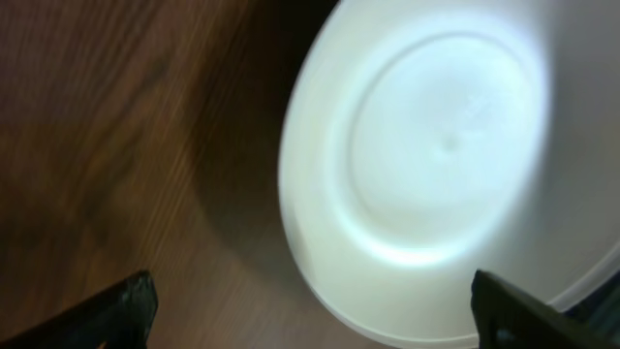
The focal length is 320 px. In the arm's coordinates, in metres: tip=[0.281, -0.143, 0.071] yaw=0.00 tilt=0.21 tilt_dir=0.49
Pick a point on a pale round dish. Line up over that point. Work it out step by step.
Pale round dish: at (438, 189)
Going straight down, the gripper lands at: (280, 189)
Gap right in the image ~ 0.096 m
Gap up in the image ~ -0.007 m
Image right, in the arm's axes = (cos(yaw), sin(yaw)) = (cos(0.00), sin(0.00)) = (1.000, 0.000)
Image up, in the arm's axes = (-sin(yaw), cos(yaw)) = (0.000, 1.000)
Move = gap right * image right + gap up * image up = 0.096 * (1.000, 0.000) + (-0.007) * (0.000, 1.000) = (0.096, -0.007) m
Target = tip + move = (0.281, -0.143) + (0.096, -0.007) = (0.377, -0.150) m
Length of the move = sqrt(0.096**2 + (-0.007)**2) = 0.096 m
Lined up before moving (within 0.02 m)? 0.096 >= 0.02, so no
